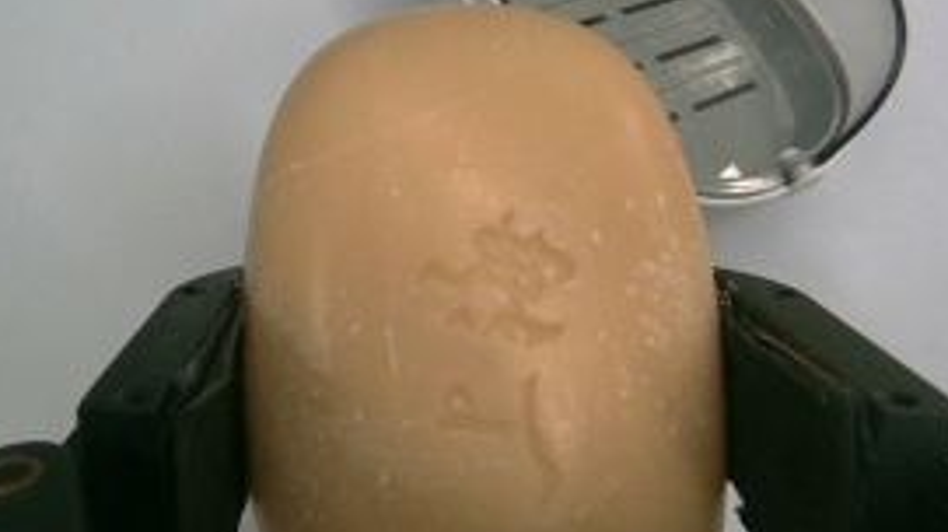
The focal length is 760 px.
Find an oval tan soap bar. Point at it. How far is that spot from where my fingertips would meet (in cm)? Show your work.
Where the fingertips would meet: at (475, 323), depth: about 11.2 cm
Oval tan soap bar: at (484, 414), depth: about 7.3 cm
Forward = object depth - fingertip depth = 7.3 - 11.2 = -3.9 cm
Right of the fingertips: about -0.2 cm
Down from the fingertips: about 0.6 cm
Straight-line distance = sqrt(forward^2 + right^2 + down^2) = sqrt((-3.9)^2 + (-0.2)^2 + 0.6^2) = 4.0 cm
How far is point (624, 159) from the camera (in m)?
0.084
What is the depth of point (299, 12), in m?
0.237
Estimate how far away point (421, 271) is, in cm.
7.6
